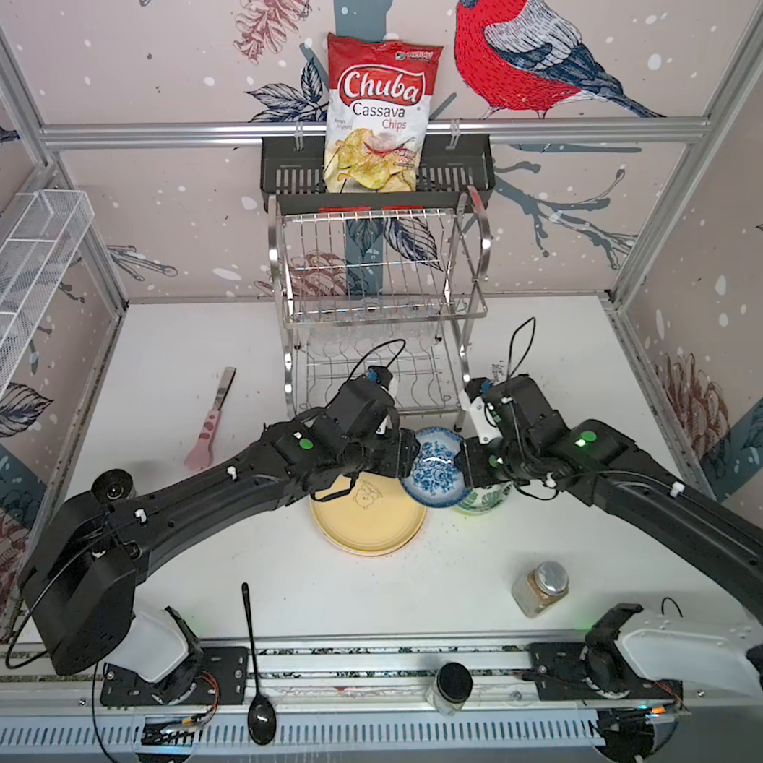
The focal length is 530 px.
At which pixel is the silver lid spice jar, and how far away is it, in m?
(540, 588), 0.727 m
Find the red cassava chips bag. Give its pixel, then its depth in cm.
(378, 91), 84.3 cm
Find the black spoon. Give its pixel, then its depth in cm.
(262, 718), 70.8 cm
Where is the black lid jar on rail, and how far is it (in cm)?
(451, 688), 64.7 cm
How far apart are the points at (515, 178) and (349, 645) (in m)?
0.888
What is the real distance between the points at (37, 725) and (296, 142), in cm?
96.2
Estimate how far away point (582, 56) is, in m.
0.884
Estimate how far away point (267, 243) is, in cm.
75.7
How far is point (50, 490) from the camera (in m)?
0.989
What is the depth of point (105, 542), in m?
0.468
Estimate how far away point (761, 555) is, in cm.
44.5
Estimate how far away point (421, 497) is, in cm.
79.0
